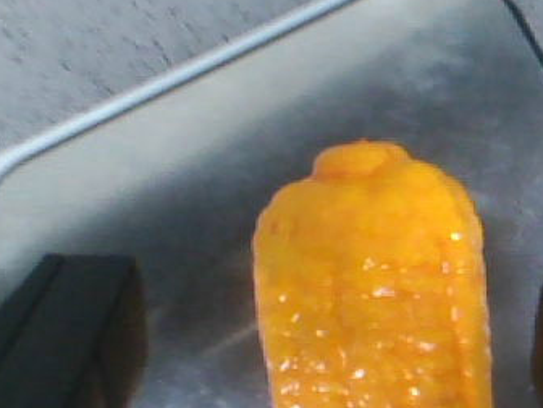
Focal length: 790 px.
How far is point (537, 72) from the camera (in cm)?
18.3
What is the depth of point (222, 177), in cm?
18.0
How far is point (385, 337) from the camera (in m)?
0.13
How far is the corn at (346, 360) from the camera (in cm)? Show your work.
Real size ≈ 3.8 cm
Edges: (268, 368), (488, 346)
Size in the image = √((488 - 268)² + (368 - 346)²) = 221 px
Distance from the camera = focal length × real size / size in the image = 790 × 3.8 / 221 = 13.6 cm
